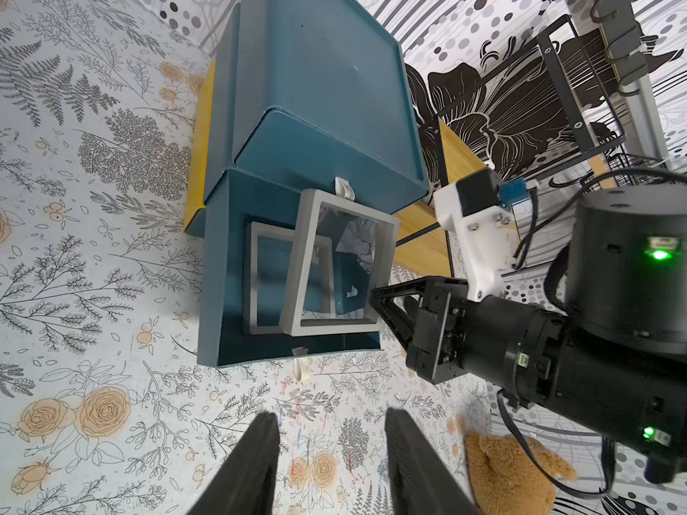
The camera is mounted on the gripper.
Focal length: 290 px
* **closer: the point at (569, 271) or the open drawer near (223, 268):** The point at (569, 271)
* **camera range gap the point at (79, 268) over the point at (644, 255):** 13.6 centimeters
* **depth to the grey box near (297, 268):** 22.8 centimeters
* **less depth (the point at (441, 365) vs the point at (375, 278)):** The point at (441, 365)
